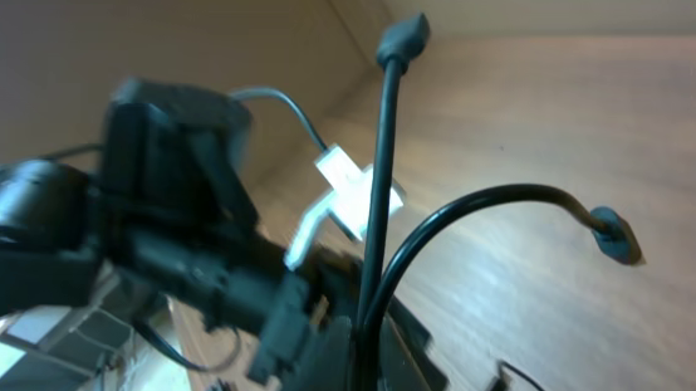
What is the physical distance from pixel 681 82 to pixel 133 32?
2.752 feet

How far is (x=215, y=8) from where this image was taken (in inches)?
30.81

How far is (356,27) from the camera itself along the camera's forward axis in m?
0.935

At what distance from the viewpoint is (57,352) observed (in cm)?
231.6

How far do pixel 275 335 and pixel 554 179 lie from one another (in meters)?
0.404

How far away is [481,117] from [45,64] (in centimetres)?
72.6

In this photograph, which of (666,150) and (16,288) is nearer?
(16,288)

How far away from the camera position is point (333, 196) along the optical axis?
23.8cm

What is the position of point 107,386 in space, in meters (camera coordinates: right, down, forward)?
(-1.322, 1.053, 2.307)

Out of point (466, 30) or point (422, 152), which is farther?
point (466, 30)

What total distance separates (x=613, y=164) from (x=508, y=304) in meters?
0.203

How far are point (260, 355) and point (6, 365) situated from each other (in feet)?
9.212

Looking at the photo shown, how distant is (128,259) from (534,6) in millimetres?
693

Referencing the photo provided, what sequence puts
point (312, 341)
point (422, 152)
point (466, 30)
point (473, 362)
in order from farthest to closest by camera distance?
point (466, 30) > point (422, 152) > point (473, 362) > point (312, 341)

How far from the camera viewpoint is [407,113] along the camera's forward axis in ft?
2.507

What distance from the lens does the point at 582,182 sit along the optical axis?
0.453 metres

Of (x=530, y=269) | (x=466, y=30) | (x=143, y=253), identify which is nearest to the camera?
(x=143, y=253)

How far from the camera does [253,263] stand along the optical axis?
236mm

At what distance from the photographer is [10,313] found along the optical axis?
22.3cm

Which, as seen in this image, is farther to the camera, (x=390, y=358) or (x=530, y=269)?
(x=530, y=269)

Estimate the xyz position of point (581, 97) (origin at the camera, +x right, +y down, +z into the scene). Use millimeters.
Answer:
(318, -134, 536)

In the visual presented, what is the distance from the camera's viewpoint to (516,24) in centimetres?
70.6

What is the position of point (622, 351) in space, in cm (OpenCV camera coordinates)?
(23.1, 13.1, 33.2)
